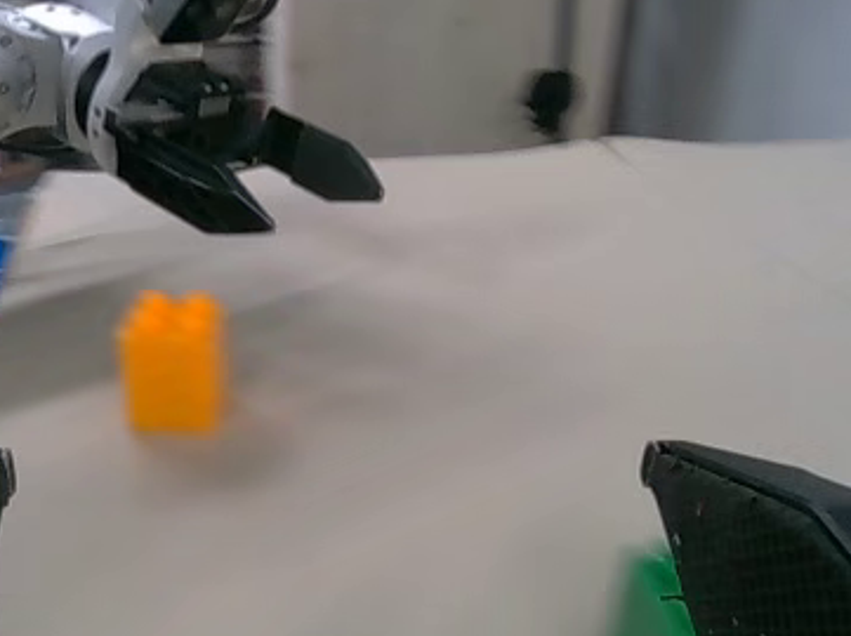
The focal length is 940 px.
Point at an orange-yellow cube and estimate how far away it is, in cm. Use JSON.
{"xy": [170, 333], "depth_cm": 31.3}
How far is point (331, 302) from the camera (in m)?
0.424
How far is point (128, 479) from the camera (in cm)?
30.6
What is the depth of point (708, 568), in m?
0.091
